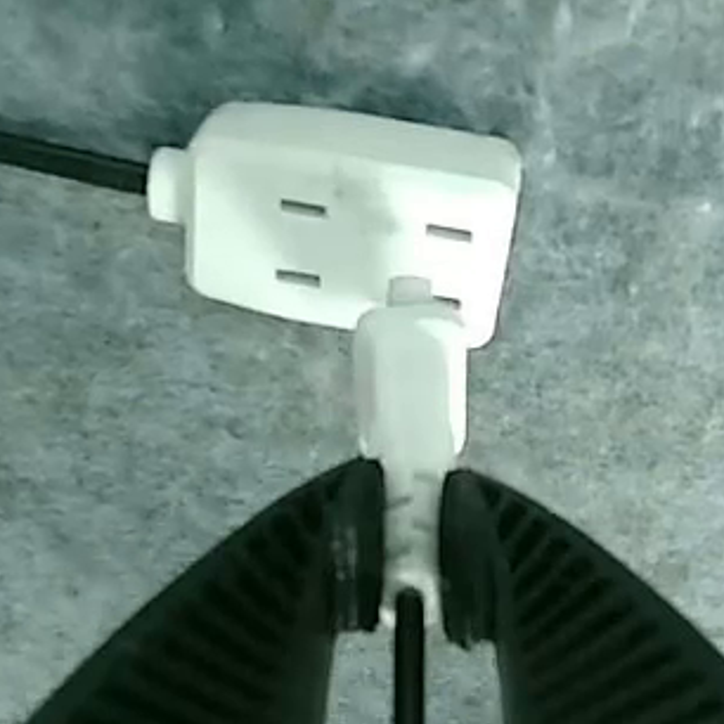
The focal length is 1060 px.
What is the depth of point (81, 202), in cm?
17.4
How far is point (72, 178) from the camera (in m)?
0.169
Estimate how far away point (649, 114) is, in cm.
16.7
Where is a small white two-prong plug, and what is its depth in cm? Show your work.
Position in the image: (410, 393)
Edge pixels: (409, 304), (409, 587)
Size in pixels = 587 - 304 = 283 px
Physical size: about 3.5 cm
Distance from the camera = focal length * physical size / size in pixels = 1060 * 3.5 / 283 = 13.1 cm
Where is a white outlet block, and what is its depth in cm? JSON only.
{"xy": [346, 216], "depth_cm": 15.9}
